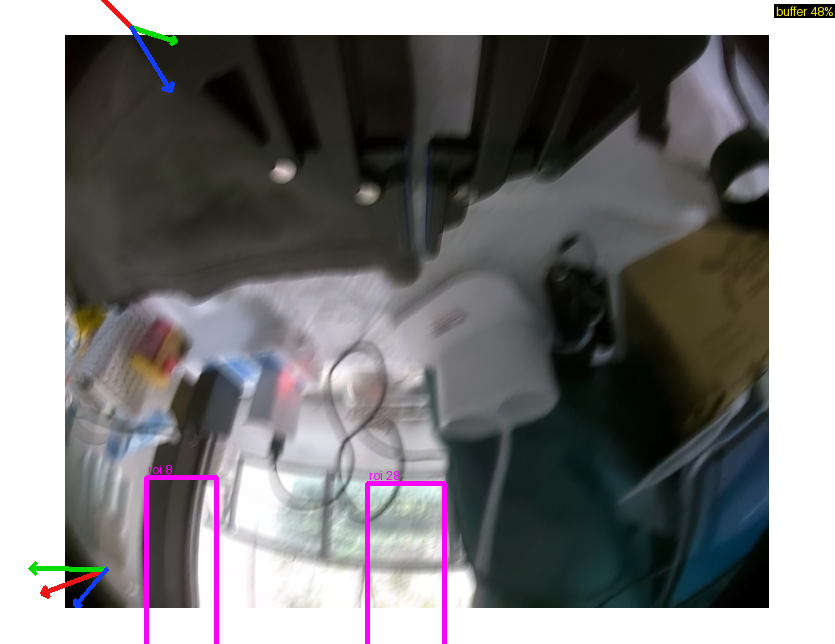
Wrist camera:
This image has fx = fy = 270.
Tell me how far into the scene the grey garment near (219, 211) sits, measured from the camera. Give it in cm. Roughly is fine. The depth of the grey garment near (219, 211) is 13 centimetres.
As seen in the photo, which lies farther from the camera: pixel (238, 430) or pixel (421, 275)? Of pixel (238, 430) and pixel (421, 275), the one sitting further away is pixel (238, 430).
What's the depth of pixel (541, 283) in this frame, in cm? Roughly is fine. In camera coordinates, pixel (541, 283) has a depth of 18 centimetres.
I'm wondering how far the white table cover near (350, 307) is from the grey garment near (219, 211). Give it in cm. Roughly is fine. The vector from the grey garment near (219, 211) to the white table cover near (350, 307) has a length of 12 centimetres.
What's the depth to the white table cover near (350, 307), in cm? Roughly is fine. The scene depth at the white table cover near (350, 307) is 20 centimetres.
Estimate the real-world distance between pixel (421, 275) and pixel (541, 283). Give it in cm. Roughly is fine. The distance of pixel (421, 275) from pixel (541, 283) is about 8 centimetres.
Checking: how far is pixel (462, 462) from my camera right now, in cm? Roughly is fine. The camera is separated from pixel (462, 462) by 17 centimetres.
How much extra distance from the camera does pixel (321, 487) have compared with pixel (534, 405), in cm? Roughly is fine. The depth offset of pixel (321, 487) relative to pixel (534, 405) is 127 centimetres.
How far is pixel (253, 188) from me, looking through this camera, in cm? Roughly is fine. The distance from the camera to pixel (253, 188) is 12 centimetres.
